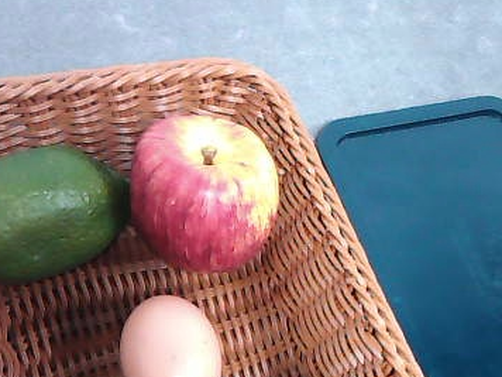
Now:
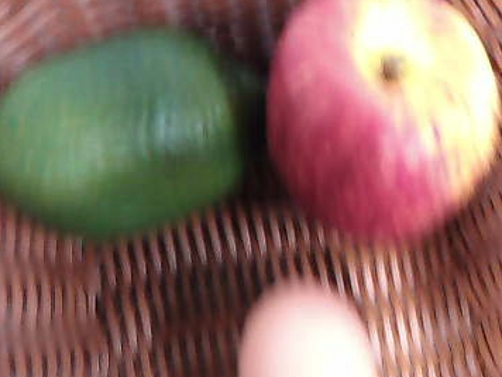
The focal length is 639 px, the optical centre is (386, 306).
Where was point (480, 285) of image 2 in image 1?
[290, 300]
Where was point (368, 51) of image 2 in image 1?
[193, 147]
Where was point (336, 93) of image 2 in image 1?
[175, 169]
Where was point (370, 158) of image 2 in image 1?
[200, 204]
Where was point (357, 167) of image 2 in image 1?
[192, 210]
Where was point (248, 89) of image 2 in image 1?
[117, 179]
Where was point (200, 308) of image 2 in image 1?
[88, 332]
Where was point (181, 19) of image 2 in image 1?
[65, 145]
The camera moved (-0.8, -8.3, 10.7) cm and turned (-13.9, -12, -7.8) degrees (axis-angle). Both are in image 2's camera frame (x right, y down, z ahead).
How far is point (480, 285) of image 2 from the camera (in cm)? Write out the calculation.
Match in image 1: (290, 300)
Lens distortion: small
Corrected for the turn = (290, 300) rotated by (13.9, 12, 7.8) degrees = (436, 138)
Disparity in y = 138 − 285 = -147 px
Pixels from centre = 138 − 306 = -168 px
Depth = (focal length × move down − pixels from centre × move ahead) / disparity = (639 × (-8.3) − (-168) × 10.7) / (-147) = (-5303.7 − (-1797.6)) / (-147) = -3506.1 / (-147) = 23.9 cm
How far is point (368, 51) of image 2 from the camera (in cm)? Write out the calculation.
Match in image 1: (193, 147)
Lens distortion: small
Corrected for the turn = (193, 147) rotated by (13.9, 12, 7.8) degrees = (356, -40)
Disparity in y = -40 − 51 = -91 px
Pixels from centre = -40 − 306 = -346 px
Depth = (focal length × move down − pixels from centre × move ahead) / disparity = (639 × (-8.3) − (-346) × 10.7) / (-91) = (-5303.7 − (-3702.2)) / (-91) = -1601.5 / (-91) = 17.6 cm
